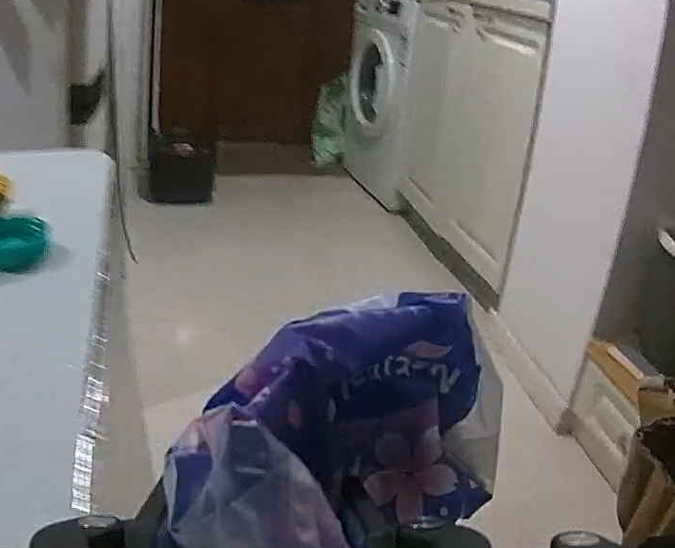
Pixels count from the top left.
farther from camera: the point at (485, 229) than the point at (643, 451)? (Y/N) Y
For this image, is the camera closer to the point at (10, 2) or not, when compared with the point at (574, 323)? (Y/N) Y
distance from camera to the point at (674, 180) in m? Somewhere near 1.3 m.
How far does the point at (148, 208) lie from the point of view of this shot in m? The camera is 2.6 m from the point at (148, 208).
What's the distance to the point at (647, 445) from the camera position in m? The point at (647, 445) sits about 0.2 m away.
